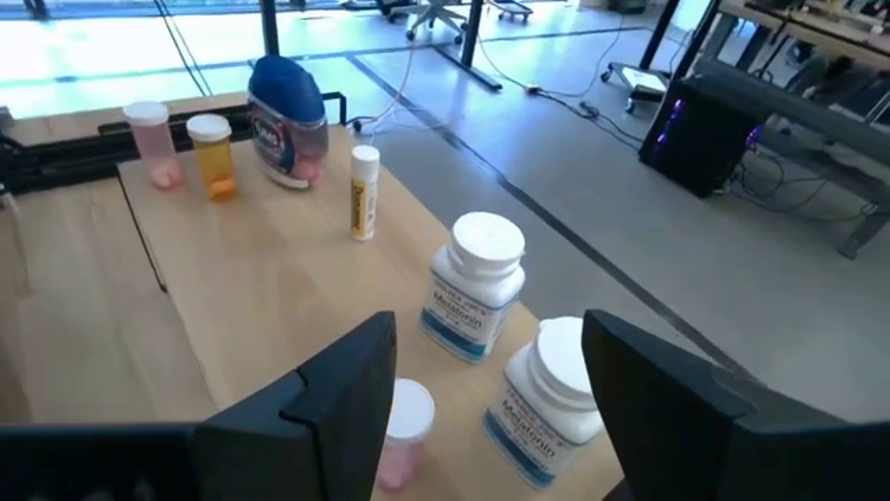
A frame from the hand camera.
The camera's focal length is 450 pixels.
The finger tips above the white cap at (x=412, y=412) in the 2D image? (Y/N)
Y.

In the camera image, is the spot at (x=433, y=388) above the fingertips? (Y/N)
N.

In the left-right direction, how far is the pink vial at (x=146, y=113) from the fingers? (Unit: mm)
Lining my fingers up with the pink vial at (x=146, y=113) takes a sideways move of 226 millimetres left.

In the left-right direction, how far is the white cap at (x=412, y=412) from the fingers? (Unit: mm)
Lining my fingers up with the white cap at (x=412, y=412) takes a sideways move of 28 millimetres left.

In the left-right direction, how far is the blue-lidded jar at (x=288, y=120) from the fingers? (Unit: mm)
Lining my fingers up with the blue-lidded jar at (x=288, y=120) takes a sideways move of 129 millimetres left.

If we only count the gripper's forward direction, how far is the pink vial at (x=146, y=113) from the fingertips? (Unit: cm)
Only counting the approach direction, the pink vial at (x=146, y=113) is forward of the fingertip plane by 22.8 centimetres.

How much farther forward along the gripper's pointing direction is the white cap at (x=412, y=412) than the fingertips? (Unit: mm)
Counting only the direction the gripper points, the white cap at (x=412, y=412) is ahead of the jaw tips by 52 millimetres.

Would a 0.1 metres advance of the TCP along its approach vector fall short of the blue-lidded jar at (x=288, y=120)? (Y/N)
Y

